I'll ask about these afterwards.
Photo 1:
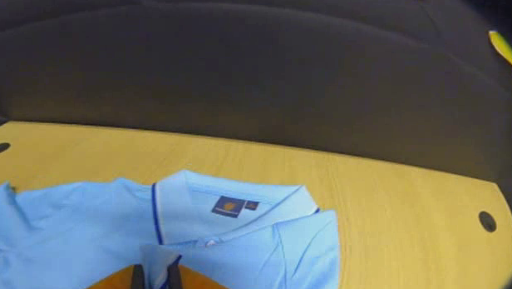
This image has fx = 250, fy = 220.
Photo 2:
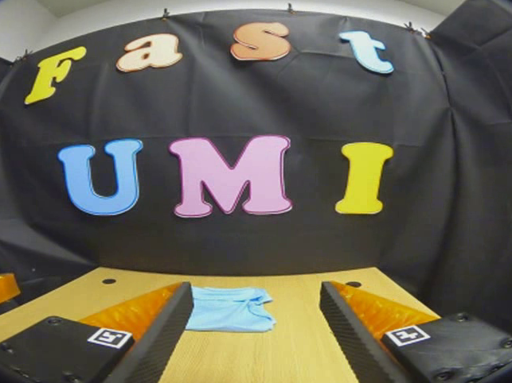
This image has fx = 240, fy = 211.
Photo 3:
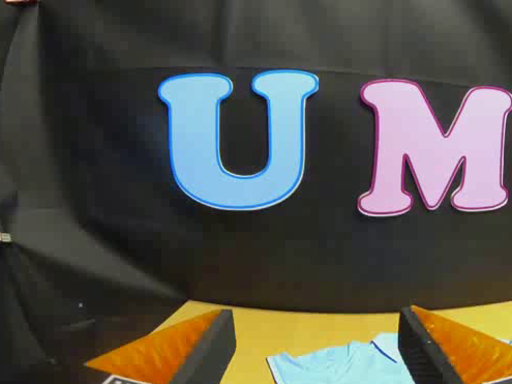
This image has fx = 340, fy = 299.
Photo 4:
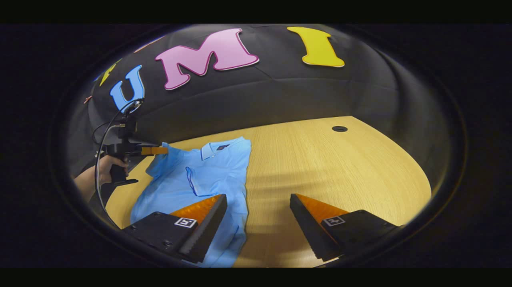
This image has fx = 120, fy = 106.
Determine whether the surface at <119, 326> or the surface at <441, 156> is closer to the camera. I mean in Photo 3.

the surface at <441, 156>

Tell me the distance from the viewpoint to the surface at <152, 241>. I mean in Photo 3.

29.9 inches

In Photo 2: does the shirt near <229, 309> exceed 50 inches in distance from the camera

no

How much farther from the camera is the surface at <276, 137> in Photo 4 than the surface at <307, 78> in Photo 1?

3.1 inches

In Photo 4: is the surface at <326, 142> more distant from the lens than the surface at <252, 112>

no

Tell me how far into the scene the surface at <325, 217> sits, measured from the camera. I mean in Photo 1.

10.7 inches

